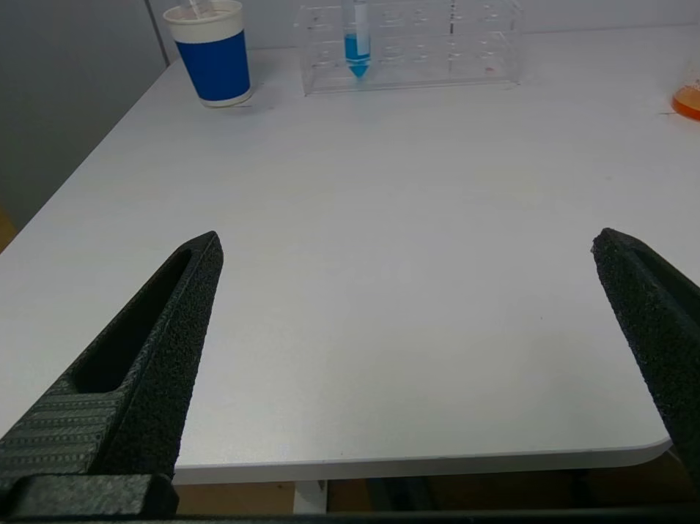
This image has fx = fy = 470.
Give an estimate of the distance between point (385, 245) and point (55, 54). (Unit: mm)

715 millimeters.

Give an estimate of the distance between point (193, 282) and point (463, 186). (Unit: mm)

298 millimeters.

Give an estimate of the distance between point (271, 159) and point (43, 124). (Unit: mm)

641 millimeters.

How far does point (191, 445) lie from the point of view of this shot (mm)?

231 millimeters.

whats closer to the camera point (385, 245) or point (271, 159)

Point (385, 245).

